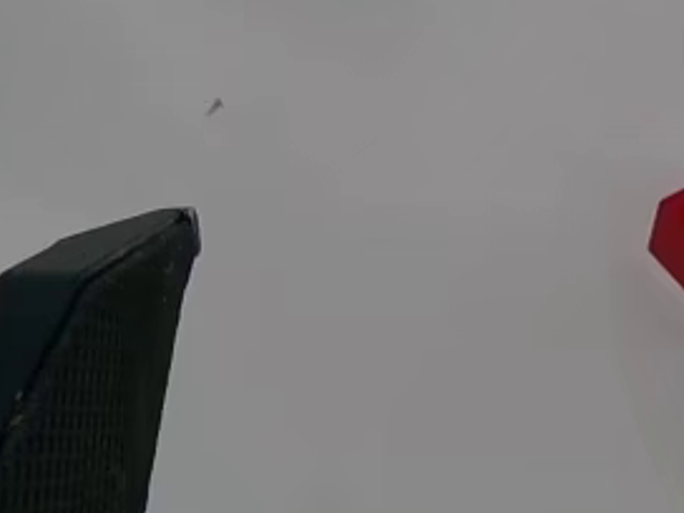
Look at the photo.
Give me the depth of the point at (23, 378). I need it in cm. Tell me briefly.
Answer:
In this image, the depth of the point at (23, 378) is roughly 6.9 centimetres.
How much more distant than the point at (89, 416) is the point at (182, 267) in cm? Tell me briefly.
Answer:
The point at (182, 267) is farther from the camera than the point at (89, 416) by 2.6 centimetres.
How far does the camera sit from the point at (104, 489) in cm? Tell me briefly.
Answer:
The range from the camera to the point at (104, 489) is 8.0 centimetres.
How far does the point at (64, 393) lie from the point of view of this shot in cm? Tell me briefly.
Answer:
The distance from the camera to the point at (64, 393) is 7.2 centimetres.
